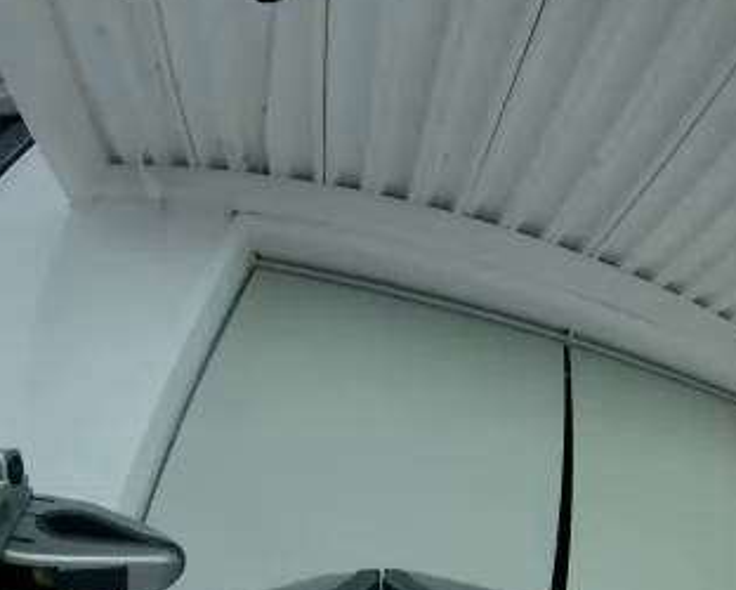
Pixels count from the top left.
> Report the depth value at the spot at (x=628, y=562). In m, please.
About 1.13 metres.
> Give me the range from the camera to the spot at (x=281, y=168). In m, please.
About 1.98 metres.
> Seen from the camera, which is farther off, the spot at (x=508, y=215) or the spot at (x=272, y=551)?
The spot at (x=508, y=215).
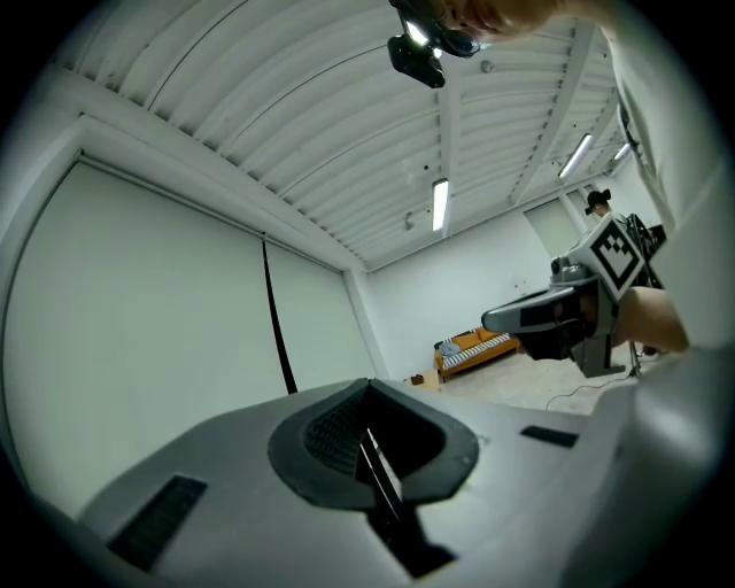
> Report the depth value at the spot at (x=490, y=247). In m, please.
About 3.61 metres.
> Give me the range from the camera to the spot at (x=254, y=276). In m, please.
About 1.42 metres.
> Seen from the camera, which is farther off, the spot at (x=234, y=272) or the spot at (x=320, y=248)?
The spot at (x=320, y=248).
